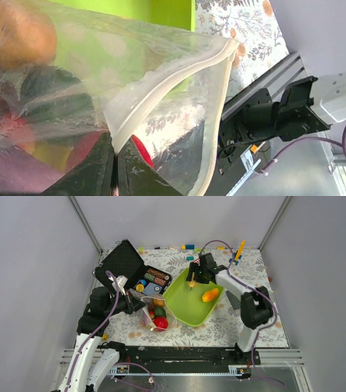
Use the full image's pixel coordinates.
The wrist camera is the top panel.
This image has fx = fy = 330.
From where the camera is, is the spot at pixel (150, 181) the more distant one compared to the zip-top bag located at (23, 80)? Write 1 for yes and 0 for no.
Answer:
0
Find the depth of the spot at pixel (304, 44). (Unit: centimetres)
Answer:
87.0cm
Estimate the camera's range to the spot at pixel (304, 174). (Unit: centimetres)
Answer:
79.4cm
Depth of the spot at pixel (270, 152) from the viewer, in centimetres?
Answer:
71.0cm
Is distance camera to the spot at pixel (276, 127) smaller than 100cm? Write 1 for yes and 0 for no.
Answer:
1
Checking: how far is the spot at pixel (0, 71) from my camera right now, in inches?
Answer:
8.0in
